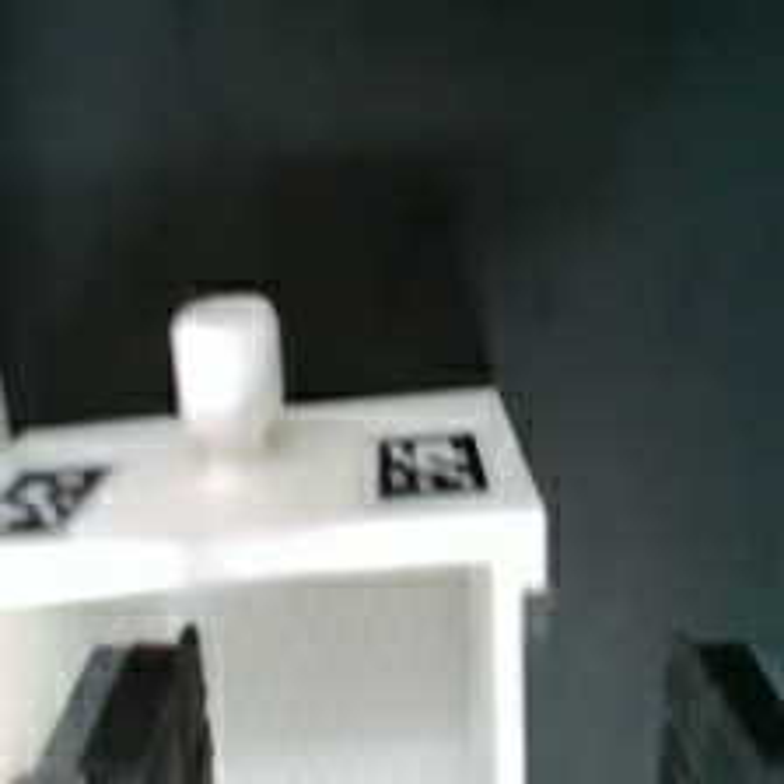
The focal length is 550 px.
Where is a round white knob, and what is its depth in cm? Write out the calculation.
Pixel: (229, 362)
Edges: (178, 377), (282, 366)
Size in the image = √((282 − 178)² + (377 − 366)²) = 105 px
Actual size ≈ 1.9 cm
Depth = focal length × actual size ÷ size in the image = 550 × 1.9 ÷ 105 = 10.0 cm
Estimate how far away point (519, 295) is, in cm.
13.1
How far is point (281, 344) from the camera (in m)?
0.132
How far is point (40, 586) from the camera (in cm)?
9.3
